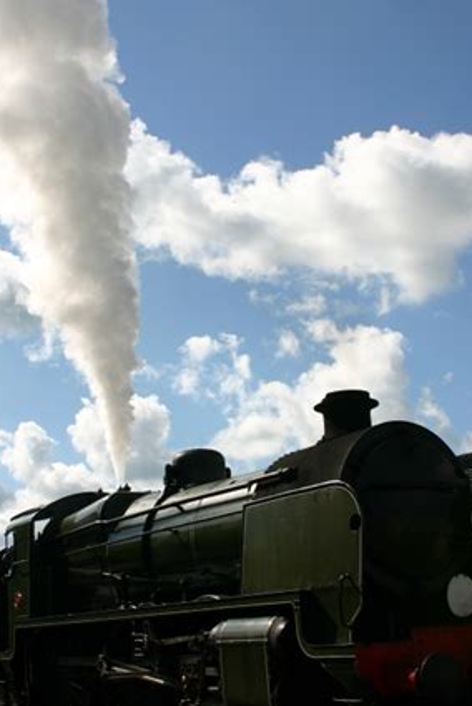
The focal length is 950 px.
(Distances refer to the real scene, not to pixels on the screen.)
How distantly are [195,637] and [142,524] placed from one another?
204 cm

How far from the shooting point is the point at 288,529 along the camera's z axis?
7.60 meters

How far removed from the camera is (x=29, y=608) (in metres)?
12.2

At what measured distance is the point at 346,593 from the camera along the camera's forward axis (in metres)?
6.78

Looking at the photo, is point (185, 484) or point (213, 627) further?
point (185, 484)

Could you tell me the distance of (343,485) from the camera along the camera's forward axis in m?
7.02

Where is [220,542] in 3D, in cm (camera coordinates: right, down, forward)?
(-15, 180, 895)

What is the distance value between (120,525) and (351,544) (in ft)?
15.7

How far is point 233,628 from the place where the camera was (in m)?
7.75

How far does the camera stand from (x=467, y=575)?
293 inches

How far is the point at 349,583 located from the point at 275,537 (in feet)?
3.65

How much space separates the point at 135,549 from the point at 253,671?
3362 millimetres

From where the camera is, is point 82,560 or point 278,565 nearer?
point 278,565

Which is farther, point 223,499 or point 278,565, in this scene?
point 223,499

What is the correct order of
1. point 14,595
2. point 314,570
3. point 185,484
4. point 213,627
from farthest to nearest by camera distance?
point 14,595
point 185,484
point 213,627
point 314,570

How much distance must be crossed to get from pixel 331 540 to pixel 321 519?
0.21 metres

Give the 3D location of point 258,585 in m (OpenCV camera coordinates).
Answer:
(0.19, 1.95, 7.88)

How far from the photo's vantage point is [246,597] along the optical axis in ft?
25.8

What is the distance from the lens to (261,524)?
314 inches

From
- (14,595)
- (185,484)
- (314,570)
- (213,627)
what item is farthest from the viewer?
(14,595)

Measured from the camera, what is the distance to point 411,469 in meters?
7.63

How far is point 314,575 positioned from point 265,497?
116 cm

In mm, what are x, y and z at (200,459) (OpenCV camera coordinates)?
(-398, 1200, 10581)
